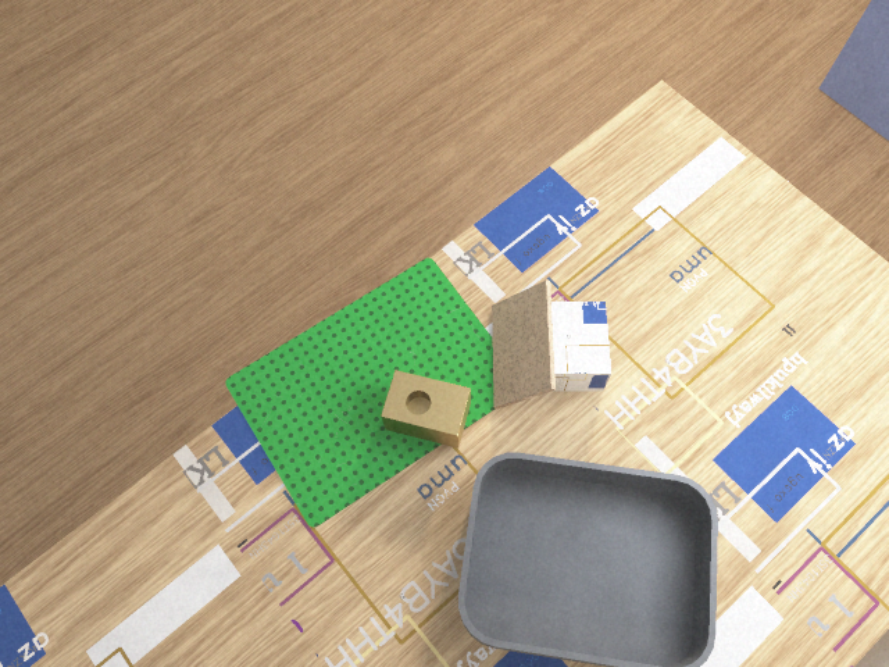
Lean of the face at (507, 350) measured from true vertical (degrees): 42
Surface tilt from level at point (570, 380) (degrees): 89
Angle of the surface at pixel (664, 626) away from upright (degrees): 90
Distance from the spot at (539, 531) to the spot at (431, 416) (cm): 16.5
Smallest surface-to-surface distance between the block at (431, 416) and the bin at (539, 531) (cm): 4.2
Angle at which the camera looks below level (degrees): 67
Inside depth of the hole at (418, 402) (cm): 2.1
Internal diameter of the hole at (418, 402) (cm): 2.7
